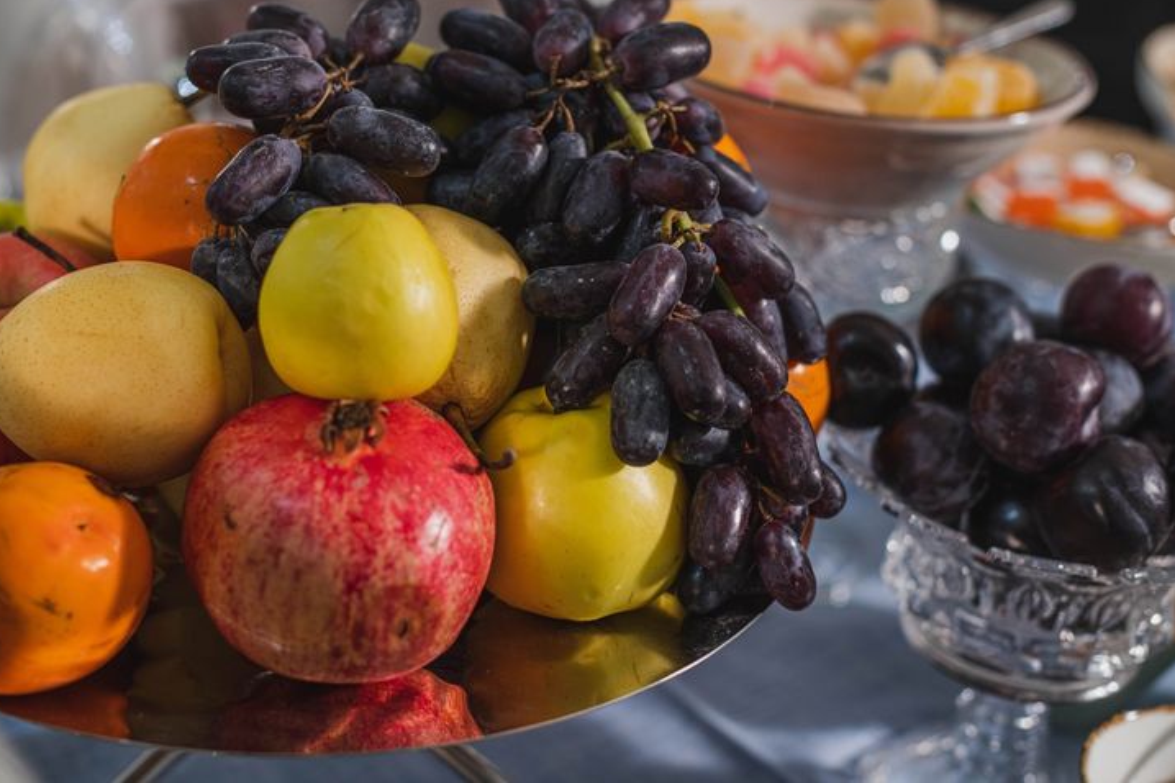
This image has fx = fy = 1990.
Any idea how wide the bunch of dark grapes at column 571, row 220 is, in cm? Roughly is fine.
16cm
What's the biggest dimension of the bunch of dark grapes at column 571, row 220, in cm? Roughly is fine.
22cm
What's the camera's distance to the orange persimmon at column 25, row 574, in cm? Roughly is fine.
52cm
